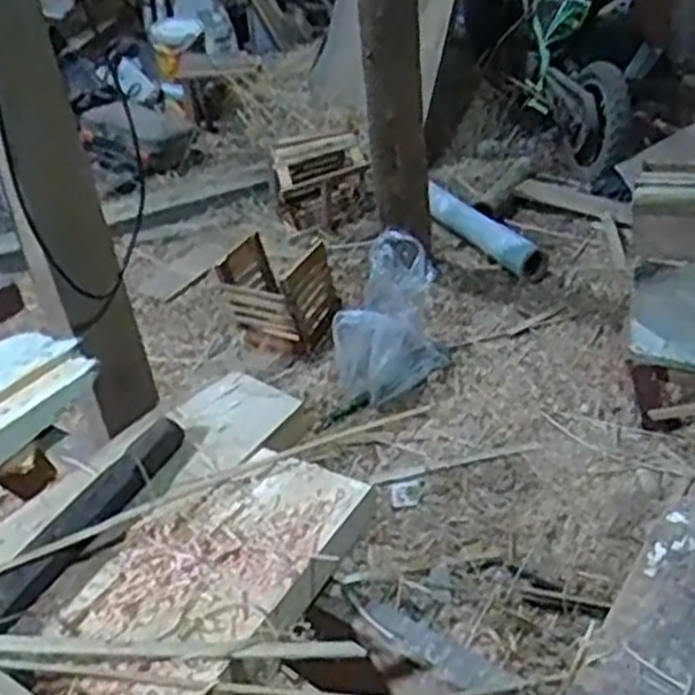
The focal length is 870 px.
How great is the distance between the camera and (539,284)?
199.6 cm

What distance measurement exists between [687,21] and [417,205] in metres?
1.286

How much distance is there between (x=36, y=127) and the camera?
1147mm

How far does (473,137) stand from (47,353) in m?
2.098

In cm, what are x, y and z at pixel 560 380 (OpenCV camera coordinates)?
(42.4, 6.5, 171.2)

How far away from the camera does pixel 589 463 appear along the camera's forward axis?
1.489 metres

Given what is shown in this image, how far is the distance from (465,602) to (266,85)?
1.971 m

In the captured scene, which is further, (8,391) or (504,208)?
(504,208)

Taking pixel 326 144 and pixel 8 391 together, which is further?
pixel 326 144

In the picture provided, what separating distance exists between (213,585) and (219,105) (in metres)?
2.452

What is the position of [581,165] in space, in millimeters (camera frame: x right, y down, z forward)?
(658, -512, 2403)

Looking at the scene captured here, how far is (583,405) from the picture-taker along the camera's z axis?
1.617 m

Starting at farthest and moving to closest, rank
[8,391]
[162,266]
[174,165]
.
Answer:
[174,165] > [162,266] > [8,391]

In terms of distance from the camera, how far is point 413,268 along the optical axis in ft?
5.715

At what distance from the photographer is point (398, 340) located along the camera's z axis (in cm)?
165.5

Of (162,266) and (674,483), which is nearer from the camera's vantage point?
(674,483)

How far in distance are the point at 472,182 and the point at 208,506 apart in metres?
2.089

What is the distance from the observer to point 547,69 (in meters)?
2.570

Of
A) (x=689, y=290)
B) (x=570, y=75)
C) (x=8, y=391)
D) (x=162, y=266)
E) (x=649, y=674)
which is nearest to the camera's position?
(x=649, y=674)

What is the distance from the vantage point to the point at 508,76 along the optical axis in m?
2.650

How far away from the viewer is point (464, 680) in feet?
1.941

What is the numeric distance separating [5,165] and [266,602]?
80.2 centimetres

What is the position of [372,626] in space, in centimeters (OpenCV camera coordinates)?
(1.8, 20.0, 63.1)
